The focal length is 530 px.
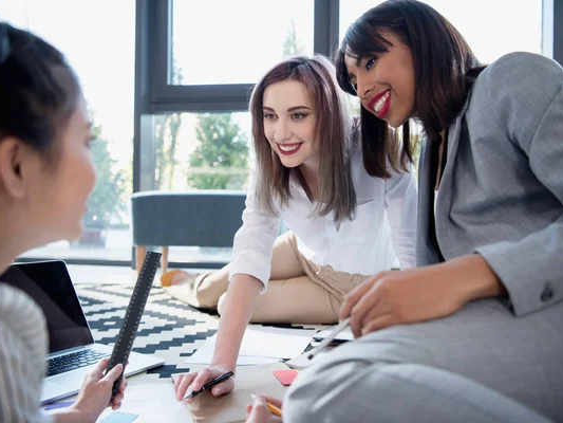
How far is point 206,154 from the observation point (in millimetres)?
3552

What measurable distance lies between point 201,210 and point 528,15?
2.26m

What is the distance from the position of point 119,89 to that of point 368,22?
2.84 meters

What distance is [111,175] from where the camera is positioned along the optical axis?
3.69 meters

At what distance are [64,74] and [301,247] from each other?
1.43m

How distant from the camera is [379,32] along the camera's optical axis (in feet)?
3.56

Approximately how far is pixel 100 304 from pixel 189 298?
15.1 inches

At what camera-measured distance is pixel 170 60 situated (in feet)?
11.8

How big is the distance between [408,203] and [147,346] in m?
0.89

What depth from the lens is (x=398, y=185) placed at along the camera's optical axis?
1.57 m

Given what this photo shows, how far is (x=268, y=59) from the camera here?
3460mm

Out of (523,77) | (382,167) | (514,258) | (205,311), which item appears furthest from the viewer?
(205,311)

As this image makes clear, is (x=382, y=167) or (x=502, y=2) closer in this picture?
(x=382, y=167)

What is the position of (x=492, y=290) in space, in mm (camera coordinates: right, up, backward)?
(274, -102, -675)

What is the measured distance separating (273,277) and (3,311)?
1.64 meters

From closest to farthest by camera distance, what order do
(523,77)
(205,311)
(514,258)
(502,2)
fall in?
(514,258)
(523,77)
(205,311)
(502,2)

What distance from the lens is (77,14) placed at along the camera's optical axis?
143 inches

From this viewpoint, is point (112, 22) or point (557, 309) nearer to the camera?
point (557, 309)

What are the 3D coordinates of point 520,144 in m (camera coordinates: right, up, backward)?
(0.36, 0.10, -0.79)

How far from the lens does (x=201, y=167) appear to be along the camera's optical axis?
3.56 m

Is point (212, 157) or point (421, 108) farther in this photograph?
point (212, 157)

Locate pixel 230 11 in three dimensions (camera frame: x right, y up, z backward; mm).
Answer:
(-338, 1338, -3521)

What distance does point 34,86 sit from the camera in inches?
22.3
